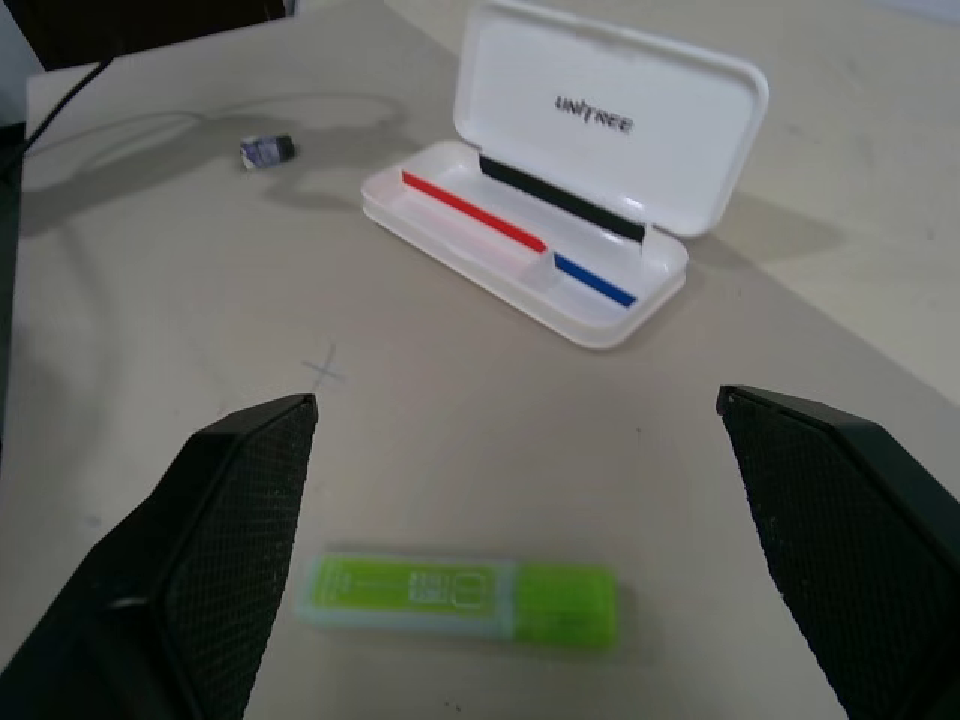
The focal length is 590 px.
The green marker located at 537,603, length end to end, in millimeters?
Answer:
Roughly 105 millimeters at its longest.
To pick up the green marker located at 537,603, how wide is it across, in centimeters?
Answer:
About 2.4 centimeters across.
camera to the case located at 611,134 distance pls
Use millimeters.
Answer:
It's about 329 millimeters away.
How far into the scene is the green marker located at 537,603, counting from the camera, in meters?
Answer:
Somewhere near 0.198 meters.
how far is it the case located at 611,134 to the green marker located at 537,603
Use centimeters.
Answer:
25.2 centimeters or so.
